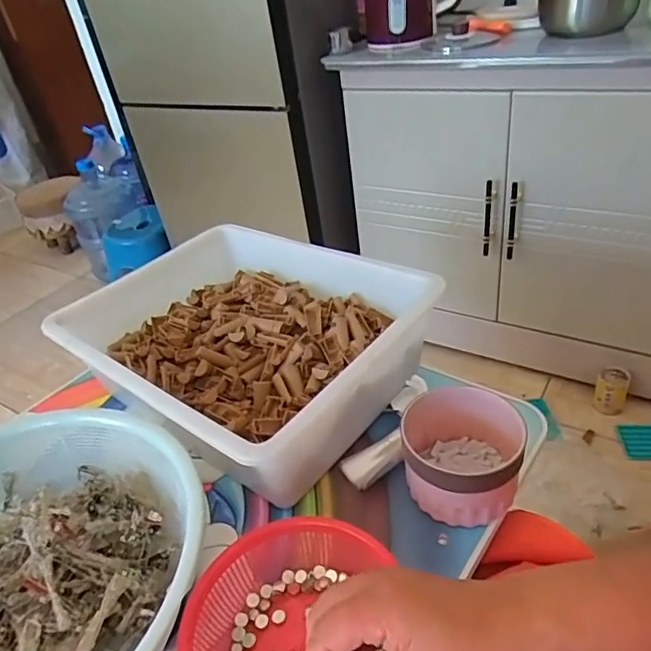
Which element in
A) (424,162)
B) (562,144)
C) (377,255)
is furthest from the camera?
(377,255)

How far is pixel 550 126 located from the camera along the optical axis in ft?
3.233

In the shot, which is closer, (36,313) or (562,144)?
(562,144)

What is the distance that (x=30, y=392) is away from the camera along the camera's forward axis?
4.976 ft

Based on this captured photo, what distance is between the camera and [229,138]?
1253 millimetres

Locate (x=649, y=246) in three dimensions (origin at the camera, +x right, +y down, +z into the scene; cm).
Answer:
(60.4, -14.6, 100.1)

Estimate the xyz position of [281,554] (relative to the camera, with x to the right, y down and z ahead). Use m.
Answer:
(-0.040, 0.209, 0.490)

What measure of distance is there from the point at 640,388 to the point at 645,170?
491 millimetres

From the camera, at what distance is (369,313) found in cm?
67.2

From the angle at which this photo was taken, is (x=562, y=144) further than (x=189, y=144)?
No

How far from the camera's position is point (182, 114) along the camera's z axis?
1260 mm

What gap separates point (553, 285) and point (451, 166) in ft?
1.136

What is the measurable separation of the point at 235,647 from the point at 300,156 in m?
1.010

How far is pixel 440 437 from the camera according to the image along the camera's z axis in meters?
0.585

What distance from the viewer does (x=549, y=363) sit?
1289 mm

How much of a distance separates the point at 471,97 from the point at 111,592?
99.8 centimetres

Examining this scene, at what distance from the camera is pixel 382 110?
3.825 ft

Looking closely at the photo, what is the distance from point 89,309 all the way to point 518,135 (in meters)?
0.823

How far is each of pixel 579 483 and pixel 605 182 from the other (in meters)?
0.564

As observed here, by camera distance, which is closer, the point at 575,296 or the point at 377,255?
the point at 575,296

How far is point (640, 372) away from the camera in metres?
1.163

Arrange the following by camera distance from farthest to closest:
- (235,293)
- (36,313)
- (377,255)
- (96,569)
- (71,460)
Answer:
1. (36,313)
2. (377,255)
3. (235,293)
4. (71,460)
5. (96,569)

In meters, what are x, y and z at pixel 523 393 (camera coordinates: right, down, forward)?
(0.491, 0.169, 1.335)
